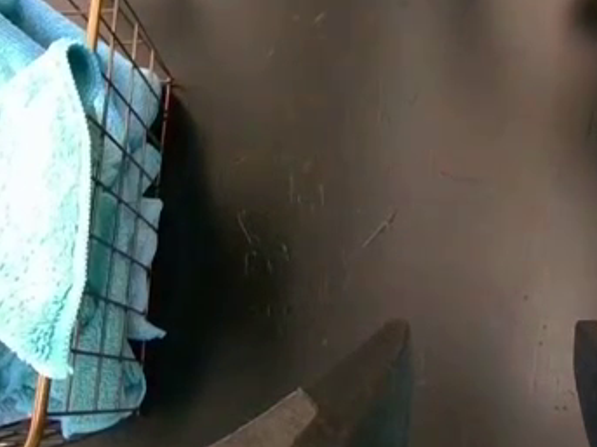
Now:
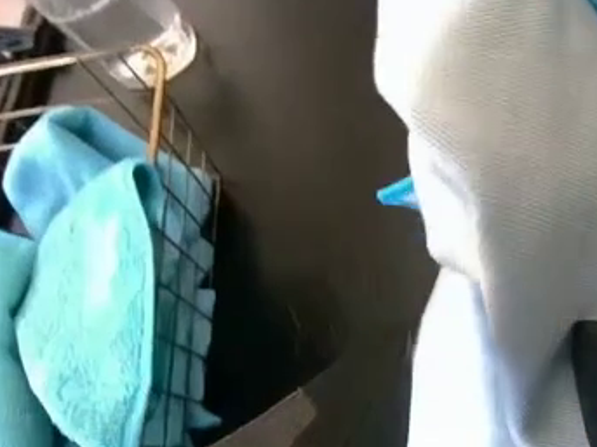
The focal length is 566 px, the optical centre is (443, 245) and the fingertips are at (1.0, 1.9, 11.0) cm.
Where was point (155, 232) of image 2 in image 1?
[94, 125]
